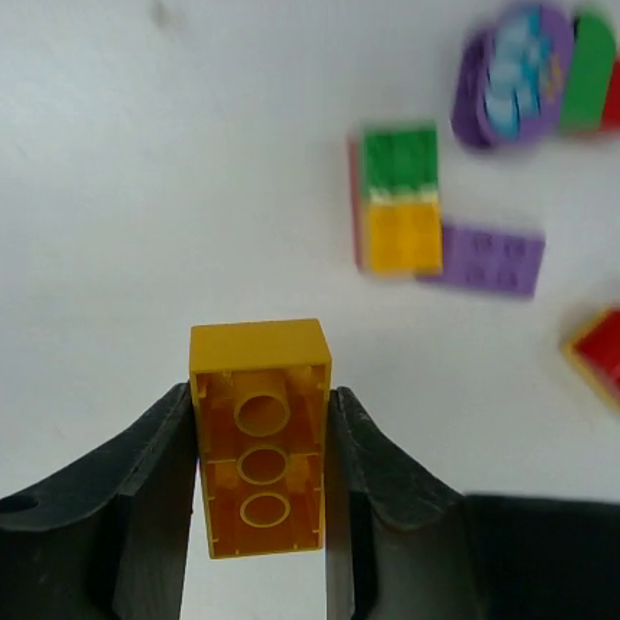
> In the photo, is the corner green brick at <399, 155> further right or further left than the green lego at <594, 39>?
left
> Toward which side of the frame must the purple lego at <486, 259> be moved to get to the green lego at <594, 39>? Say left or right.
right
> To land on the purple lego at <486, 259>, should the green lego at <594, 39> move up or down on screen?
down
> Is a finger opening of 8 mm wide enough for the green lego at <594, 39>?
no
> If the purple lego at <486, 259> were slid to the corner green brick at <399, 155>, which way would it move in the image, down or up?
up
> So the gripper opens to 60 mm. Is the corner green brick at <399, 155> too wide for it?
no
